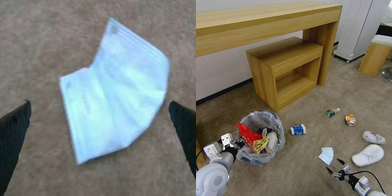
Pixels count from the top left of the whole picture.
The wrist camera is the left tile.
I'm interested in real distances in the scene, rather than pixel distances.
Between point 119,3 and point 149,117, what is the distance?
191 millimetres

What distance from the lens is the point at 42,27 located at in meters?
0.279

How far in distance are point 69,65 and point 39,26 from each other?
0.083 meters

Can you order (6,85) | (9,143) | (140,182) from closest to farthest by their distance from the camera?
(9,143) < (140,182) < (6,85)

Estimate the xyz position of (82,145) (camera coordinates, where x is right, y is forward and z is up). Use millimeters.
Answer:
(-16, 180, -36)

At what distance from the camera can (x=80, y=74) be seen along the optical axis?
0.225 m

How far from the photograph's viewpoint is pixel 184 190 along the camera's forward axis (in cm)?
17.1

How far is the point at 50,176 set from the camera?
0.168m

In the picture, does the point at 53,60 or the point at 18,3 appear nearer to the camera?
the point at 53,60

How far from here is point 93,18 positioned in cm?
29.8

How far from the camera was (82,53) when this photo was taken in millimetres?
256

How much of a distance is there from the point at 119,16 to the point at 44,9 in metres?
0.127

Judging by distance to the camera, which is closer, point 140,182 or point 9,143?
point 9,143

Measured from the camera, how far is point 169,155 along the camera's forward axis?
18.7cm

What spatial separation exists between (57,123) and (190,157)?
0.446 ft

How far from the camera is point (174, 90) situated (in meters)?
0.231

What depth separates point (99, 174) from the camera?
173 millimetres

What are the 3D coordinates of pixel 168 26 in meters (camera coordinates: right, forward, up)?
(0.112, 0.299, 0.086)

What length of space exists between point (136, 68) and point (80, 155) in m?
0.108

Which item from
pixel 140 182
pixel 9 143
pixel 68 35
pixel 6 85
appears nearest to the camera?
pixel 9 143

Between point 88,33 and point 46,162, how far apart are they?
16.5 centimetres

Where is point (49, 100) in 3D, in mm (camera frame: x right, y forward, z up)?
(-59, 212, -3)
